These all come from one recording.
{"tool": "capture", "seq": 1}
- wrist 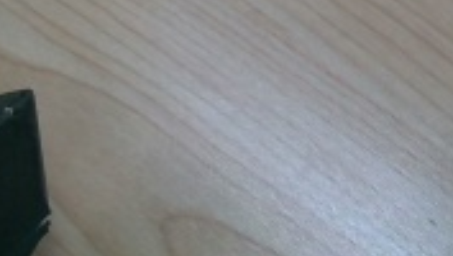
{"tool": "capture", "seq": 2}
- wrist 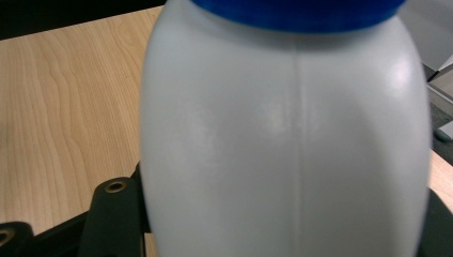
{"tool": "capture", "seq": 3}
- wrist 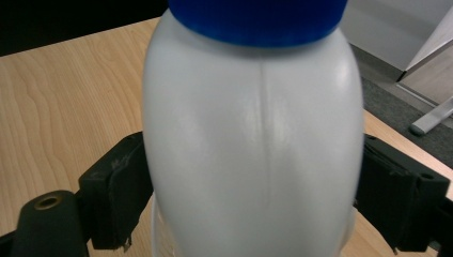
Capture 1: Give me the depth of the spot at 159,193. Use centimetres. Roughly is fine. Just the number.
11
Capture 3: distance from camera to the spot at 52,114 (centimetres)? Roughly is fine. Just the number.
31
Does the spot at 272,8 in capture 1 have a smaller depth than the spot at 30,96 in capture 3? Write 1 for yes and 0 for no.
1
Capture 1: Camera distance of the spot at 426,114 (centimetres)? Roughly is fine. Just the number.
12
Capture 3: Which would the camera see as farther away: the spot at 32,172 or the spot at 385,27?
spot at 385,27
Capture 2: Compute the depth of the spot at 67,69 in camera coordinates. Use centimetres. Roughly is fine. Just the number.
35
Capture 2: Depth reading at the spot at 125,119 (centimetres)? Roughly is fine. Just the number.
29
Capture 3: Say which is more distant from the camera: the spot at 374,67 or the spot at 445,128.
spot at 374,67
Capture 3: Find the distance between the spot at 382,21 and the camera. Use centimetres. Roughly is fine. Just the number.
128
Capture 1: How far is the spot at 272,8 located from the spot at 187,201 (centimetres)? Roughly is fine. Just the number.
5
